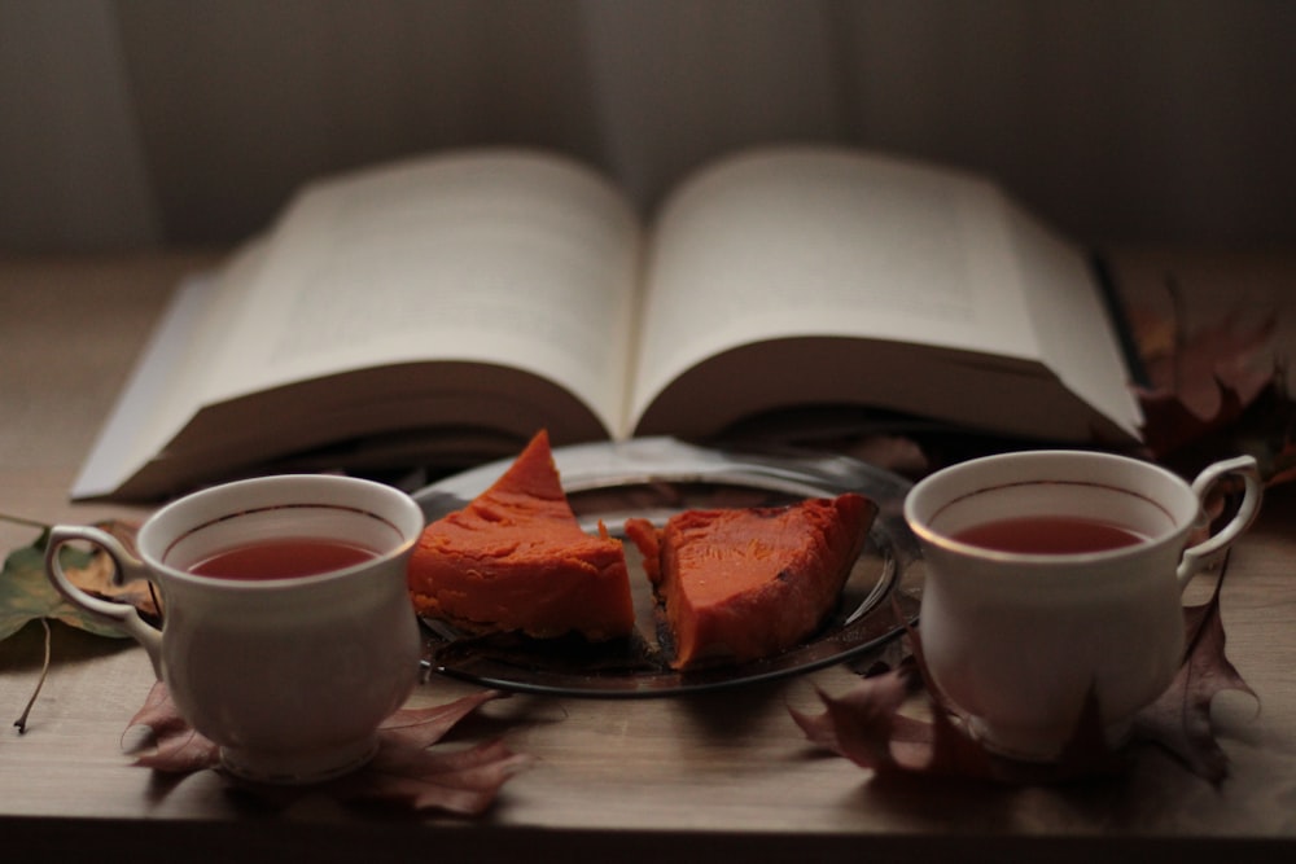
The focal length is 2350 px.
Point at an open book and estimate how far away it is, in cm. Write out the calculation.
Position in the image: (609, 316)
Opposite edges: (143, 355), (1091, 285)
Span in pixels = √((1091 − 143)² + (355 − 285)²) = 951 px
Real span ≈ 34.7 cm
Depth = focal length × real span ÷ span in pixels = 2350 × 34.7 ÷ 951 = 85.7 cm
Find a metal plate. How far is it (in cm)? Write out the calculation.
Position in the image: (656, 500)
Opposite edges: (427, 621), (909, 531)
Span in pixels = √((909 − 427)² + (621 − 531)²) = 490 px
Real span ≈ 15.2 cm
Depth = focal length × real span ÷ span in pixels = 2350 × 15.2 ÷ 490 = 72.9 cm
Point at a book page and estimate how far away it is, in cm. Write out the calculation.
Position in the image: (831, 263)
Opposite edges: (648, 267), (1084, 275)
Span in pixels = √((1084 − 648)² + (275 − 267)²) = 436 px
Real span ≈ 16.4 cm
Depth = focal length × real span ÷ span in pixels = 2350 × 16.4 ÷ 436 = 88.4 cm
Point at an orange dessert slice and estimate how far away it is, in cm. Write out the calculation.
Position in the image: (751, 575)
Opposite edges: (660, 601), (865, 536)
Span in pixels = √((865 − 660)² + (601 − 536)²) = 215 px
Real span ≈ 6.3 cm
Depth = focal length × real span ÷ span in pixels = 2350 × 6.3 ÷ 215 = 68.9 cm
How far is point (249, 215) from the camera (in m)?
1.15
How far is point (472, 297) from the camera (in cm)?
86.3
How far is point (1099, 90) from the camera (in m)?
1.07
